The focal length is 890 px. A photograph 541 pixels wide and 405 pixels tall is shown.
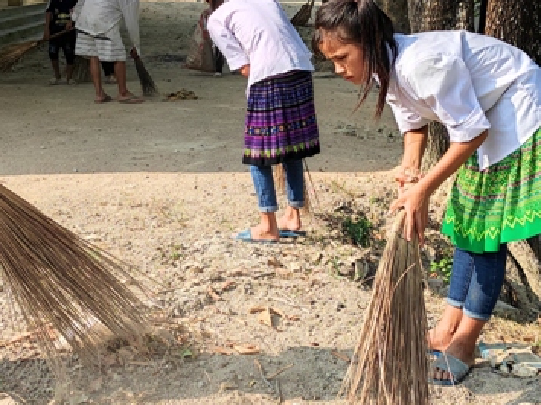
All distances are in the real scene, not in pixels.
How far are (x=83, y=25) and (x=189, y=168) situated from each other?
2.63 metres

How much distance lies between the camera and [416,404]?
2.52 m

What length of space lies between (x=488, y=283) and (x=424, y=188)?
1.47ft

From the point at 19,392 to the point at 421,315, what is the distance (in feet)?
4.00

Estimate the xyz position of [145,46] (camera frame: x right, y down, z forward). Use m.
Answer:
(-1.70, -2.12, 11.98)

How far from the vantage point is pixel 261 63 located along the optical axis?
12.5 ft

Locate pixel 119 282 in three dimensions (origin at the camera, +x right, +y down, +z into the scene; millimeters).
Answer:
(-482, 256, 2835)

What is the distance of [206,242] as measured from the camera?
155 inches

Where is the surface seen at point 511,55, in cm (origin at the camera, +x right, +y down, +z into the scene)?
(70, -43, 265)

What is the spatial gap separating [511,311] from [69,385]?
6.52 ft

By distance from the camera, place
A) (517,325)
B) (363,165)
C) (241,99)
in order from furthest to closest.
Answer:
(241,99), (363,165), (517,325)

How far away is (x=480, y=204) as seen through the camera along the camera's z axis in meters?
2.70

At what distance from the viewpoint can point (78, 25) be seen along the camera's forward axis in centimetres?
747

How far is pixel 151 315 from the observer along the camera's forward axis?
10.00 feet

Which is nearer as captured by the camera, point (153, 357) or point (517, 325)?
point (153, 357)

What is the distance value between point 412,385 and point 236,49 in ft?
6.22

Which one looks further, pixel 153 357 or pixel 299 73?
pixel 299 73

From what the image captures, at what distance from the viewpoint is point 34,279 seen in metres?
2.61

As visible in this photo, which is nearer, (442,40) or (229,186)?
(442,40)

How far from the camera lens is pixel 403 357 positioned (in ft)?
8.35

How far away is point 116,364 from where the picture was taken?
282cm

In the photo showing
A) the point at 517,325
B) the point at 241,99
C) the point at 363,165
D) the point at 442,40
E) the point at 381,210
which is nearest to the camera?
the point at 442,40

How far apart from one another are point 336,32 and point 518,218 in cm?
75
